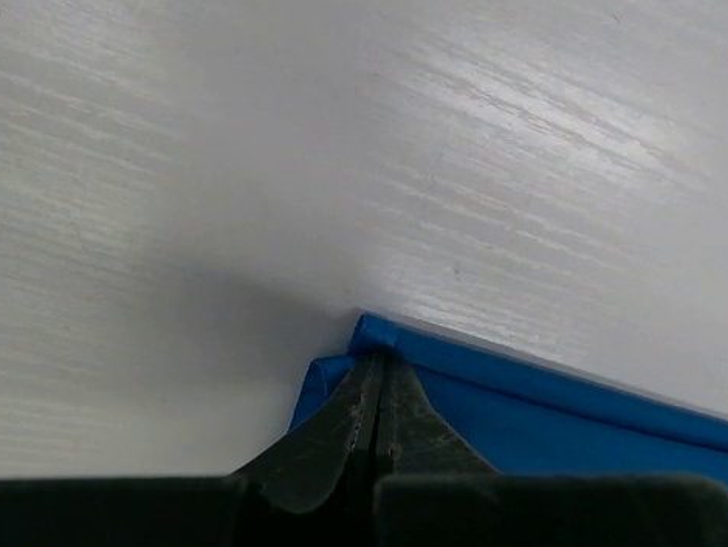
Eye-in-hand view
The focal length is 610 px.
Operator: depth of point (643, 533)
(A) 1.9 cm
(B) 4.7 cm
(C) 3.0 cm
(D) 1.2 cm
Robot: C
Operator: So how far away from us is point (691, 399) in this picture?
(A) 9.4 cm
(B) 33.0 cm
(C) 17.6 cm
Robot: C
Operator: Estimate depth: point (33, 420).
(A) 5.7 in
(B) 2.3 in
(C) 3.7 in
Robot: A
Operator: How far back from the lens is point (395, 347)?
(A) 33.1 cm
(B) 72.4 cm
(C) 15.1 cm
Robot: C
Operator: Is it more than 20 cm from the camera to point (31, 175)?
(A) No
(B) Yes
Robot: A
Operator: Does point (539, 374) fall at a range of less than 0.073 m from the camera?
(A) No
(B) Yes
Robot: A
